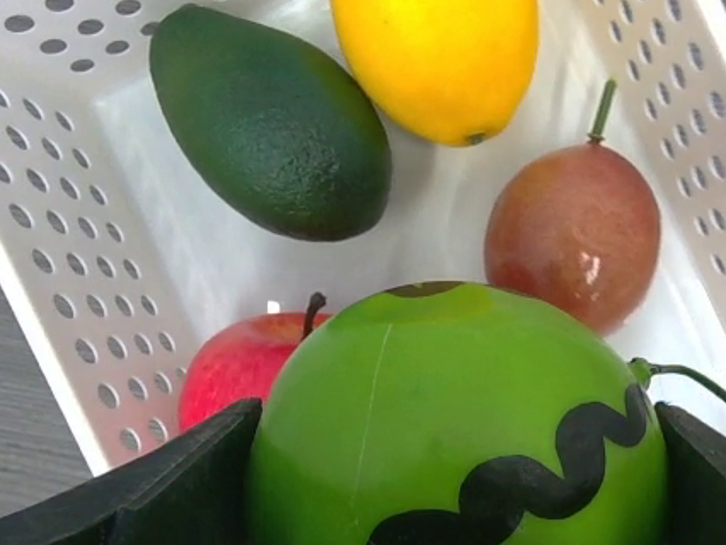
Which way would a fan aimed from the brown fruit at pixel [573, 234] at the lemon push the air, left or right as seen by the camera? Answer: Left.
If this photo were rotated a quarter turn clockwise, would the lemon end up below or above the green fruit at pixel [278, 128]? Answer: Below.
The brown fruit at pixel [573, 234] should sit in the middle of the final image. Adding canvas is not allowed, only trimming: which side, left or right? Answer: Left.
